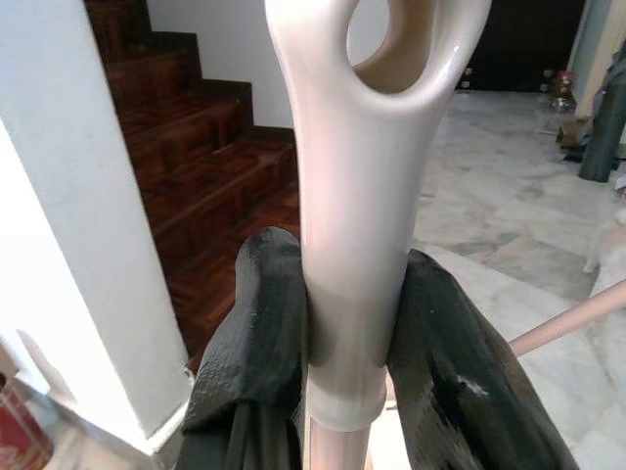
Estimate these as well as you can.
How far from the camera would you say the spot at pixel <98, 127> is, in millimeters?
Maybe 559 millimeters.

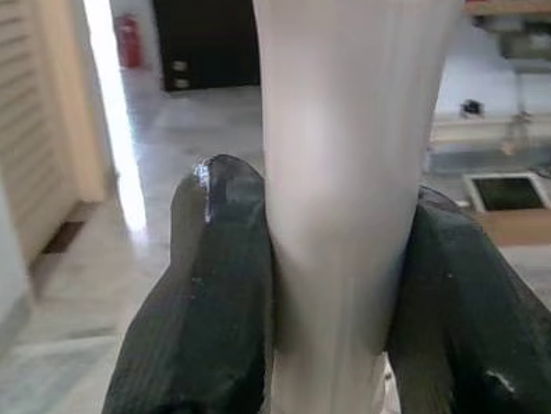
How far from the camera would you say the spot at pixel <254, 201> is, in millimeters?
Maybe 82 millimeters.

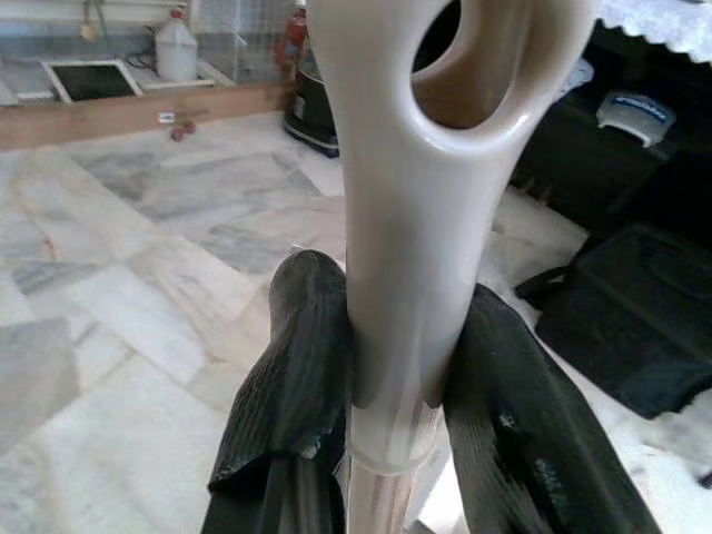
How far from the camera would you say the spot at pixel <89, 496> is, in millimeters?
Maybe 700 millimeters.

